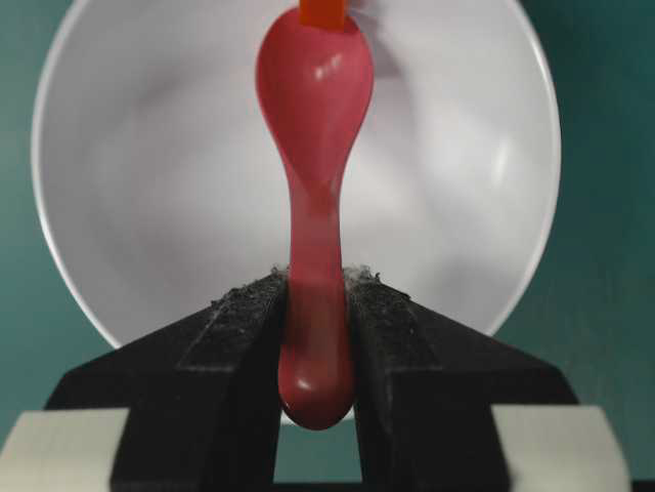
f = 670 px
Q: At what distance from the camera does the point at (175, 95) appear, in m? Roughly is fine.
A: 0.24
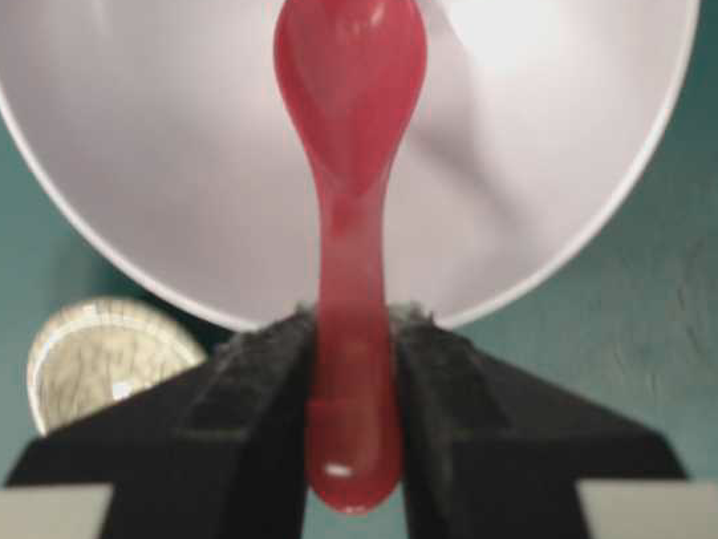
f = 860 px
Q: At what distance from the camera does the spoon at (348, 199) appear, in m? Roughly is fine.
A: 0.17
